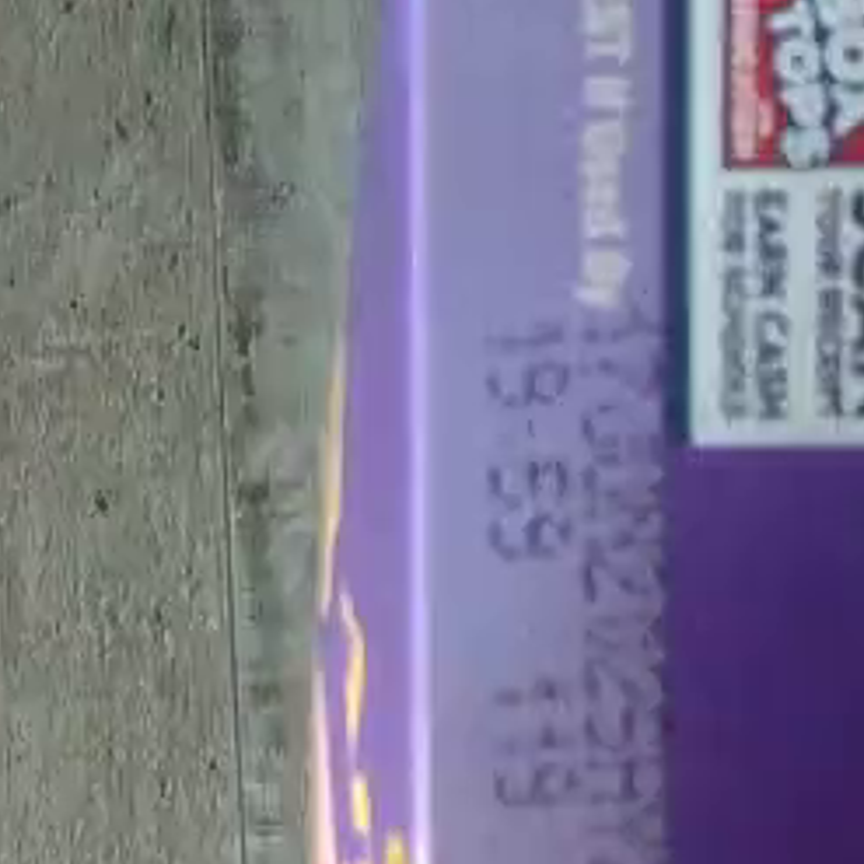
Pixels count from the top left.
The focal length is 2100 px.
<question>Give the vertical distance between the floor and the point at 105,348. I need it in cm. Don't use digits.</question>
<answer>Zero centimetres.</answer>
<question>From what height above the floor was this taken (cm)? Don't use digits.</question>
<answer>Fifty-one centimetres.</answer>
